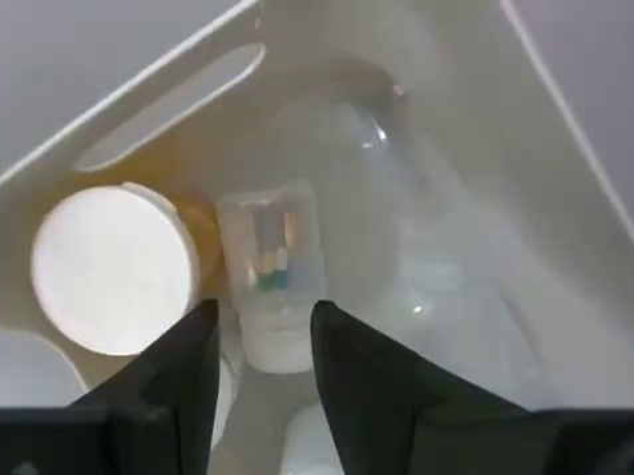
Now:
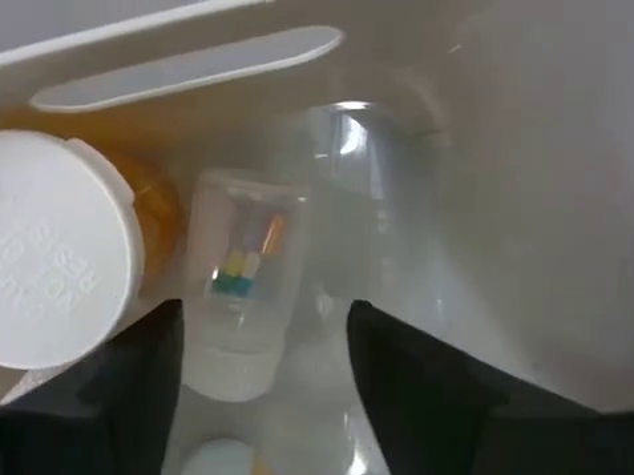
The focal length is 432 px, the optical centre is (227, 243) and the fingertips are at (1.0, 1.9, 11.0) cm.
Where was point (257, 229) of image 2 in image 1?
[275, 229]
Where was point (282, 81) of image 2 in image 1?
[245, 94]
